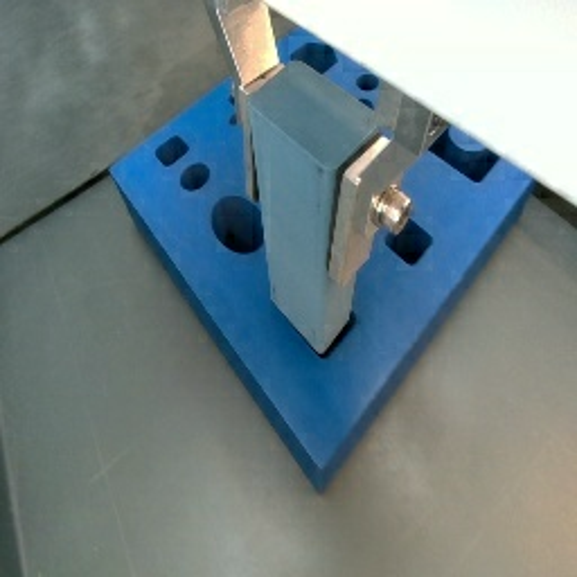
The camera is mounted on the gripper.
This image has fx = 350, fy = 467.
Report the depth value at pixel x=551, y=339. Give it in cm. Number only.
23.3
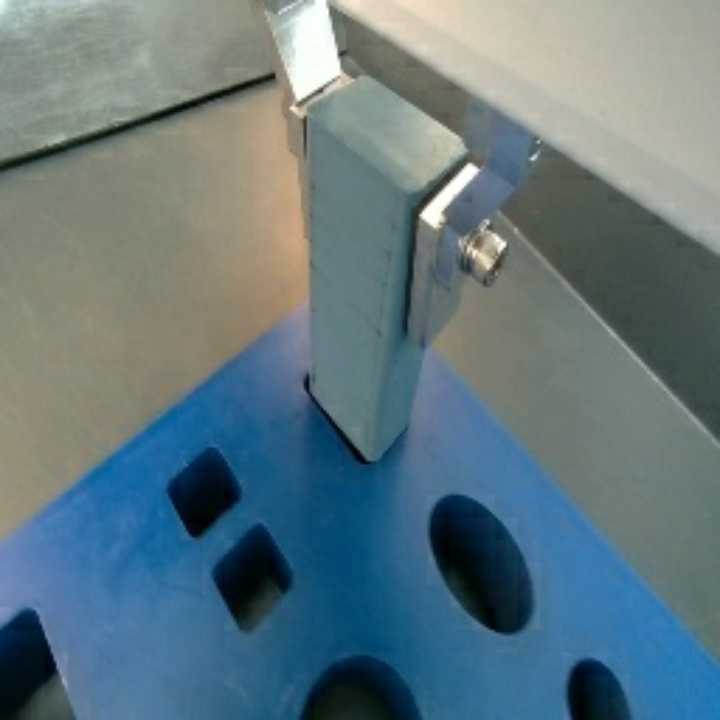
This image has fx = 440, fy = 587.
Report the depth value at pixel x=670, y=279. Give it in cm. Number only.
26.4
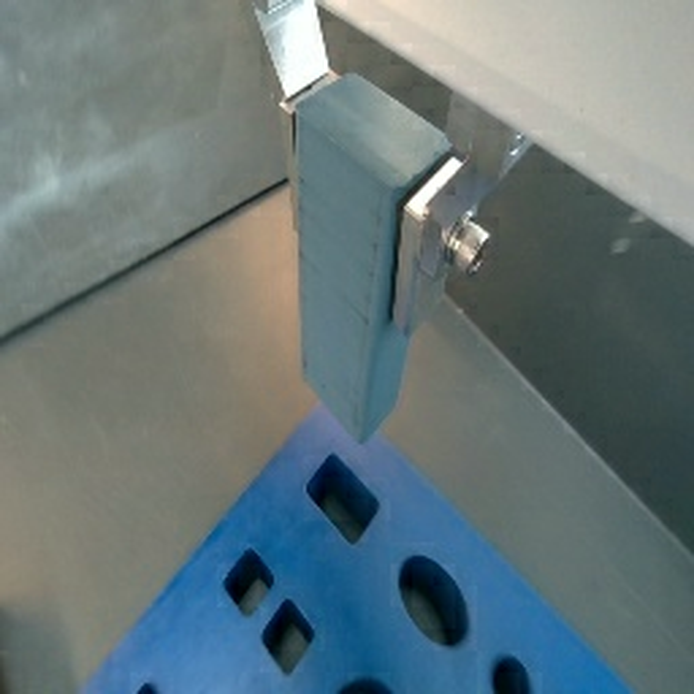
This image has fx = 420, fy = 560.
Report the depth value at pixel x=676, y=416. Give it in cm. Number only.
29.8
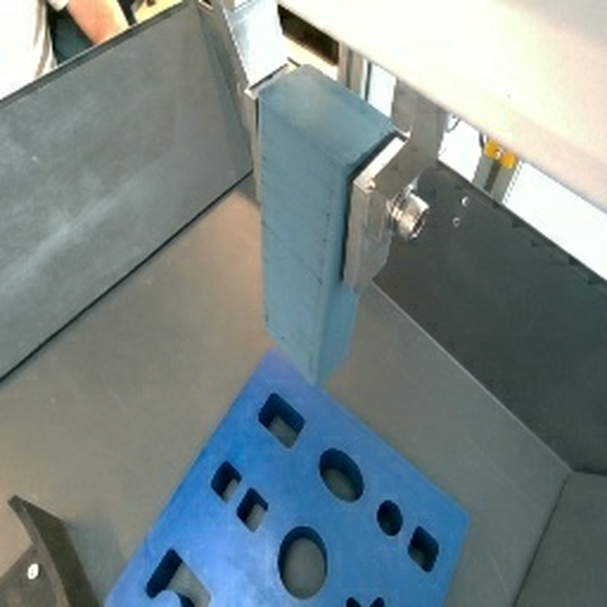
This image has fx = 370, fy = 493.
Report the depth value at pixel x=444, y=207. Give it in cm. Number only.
38.4
